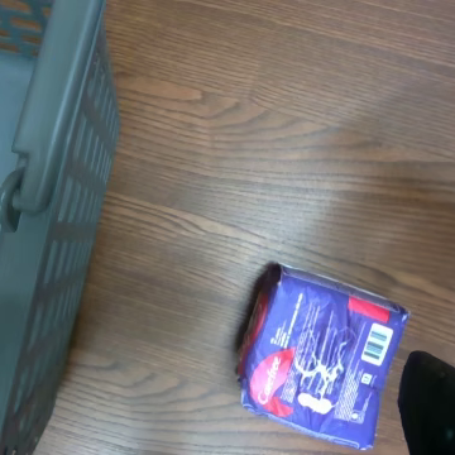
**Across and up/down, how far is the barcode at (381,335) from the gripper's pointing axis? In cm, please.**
Right: 17.2 cm; down: 16.2 cm

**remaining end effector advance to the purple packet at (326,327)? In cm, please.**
About 20.5 cm

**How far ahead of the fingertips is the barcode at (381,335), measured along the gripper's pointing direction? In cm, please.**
About 20.1 cm

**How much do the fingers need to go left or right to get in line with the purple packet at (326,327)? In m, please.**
Right: 0.126 m

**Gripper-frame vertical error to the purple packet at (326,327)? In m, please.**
Down: 0.156 m

